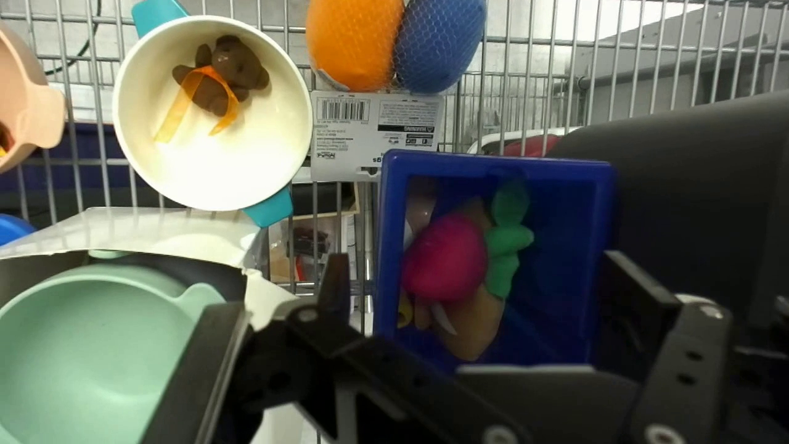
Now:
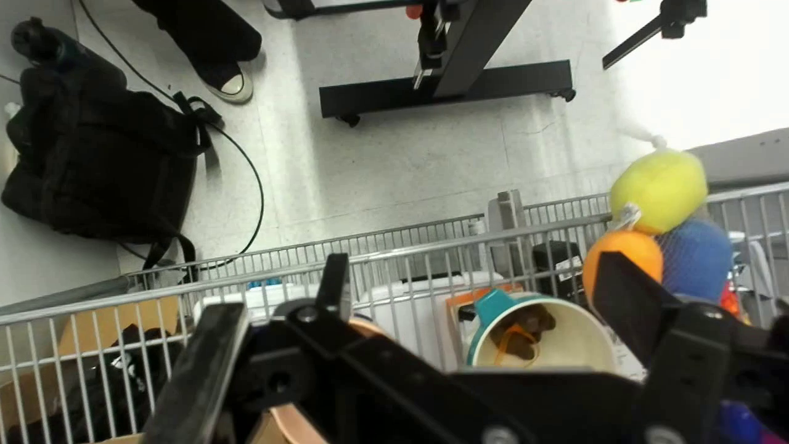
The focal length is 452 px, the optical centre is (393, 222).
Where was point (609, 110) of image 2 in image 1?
out of view
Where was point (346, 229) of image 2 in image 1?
hidden
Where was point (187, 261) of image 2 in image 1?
out of view
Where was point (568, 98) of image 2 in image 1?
out of view
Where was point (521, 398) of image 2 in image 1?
on the gripper
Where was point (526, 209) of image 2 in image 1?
hidden
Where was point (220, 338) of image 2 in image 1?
on the gripper
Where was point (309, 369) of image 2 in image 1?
on the gripper
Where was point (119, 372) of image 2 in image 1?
out of view
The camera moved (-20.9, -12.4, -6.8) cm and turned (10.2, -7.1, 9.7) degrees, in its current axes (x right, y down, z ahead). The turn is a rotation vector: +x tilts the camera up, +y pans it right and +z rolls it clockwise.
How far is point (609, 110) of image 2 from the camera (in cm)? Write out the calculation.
In image 1: out of view, so can't triangulate
Depth by eye ≈ 114.6 cm
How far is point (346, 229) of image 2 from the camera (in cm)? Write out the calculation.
In image 1: hidden, so can't triangulate
Depth by eye ≈ 112.9 cm
